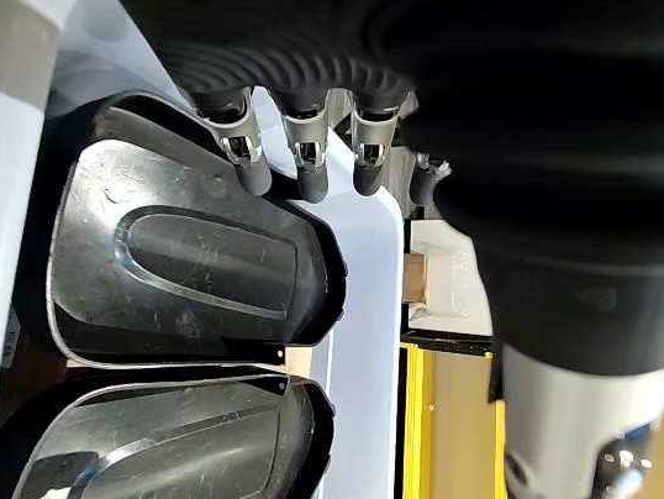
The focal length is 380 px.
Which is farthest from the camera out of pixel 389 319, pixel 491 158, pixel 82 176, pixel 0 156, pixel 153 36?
pixel 389 319

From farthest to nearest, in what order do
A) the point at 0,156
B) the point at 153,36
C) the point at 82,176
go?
the point at 82,176 > the point at 0,156 > the point at 153,36

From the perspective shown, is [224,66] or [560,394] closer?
[560,394]

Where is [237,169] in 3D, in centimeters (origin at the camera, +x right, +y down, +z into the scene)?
(-3.9, -3.3, 16.3)

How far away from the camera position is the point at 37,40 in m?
0.15

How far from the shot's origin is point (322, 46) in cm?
7.3

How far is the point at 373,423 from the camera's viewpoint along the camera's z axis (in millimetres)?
387

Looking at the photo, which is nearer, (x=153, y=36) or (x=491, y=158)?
(x=491, y=158)

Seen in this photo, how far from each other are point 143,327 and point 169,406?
0.06 m

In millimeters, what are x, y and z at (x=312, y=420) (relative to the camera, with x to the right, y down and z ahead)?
(-21, 188, 414)

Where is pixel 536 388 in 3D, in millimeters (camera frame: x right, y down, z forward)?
(34, 23, 62)

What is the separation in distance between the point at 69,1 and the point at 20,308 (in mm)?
144

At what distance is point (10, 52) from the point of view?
138 mm

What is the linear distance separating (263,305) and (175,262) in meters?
0.10

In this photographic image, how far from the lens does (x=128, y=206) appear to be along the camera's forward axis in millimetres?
267

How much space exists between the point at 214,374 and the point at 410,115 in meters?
0.25

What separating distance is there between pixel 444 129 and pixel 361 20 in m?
0.02

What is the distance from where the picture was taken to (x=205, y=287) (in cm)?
31.4

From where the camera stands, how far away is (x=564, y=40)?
1.86 inches

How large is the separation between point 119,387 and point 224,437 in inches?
5.28

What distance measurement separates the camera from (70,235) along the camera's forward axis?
0.24 m

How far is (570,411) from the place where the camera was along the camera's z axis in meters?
0.06
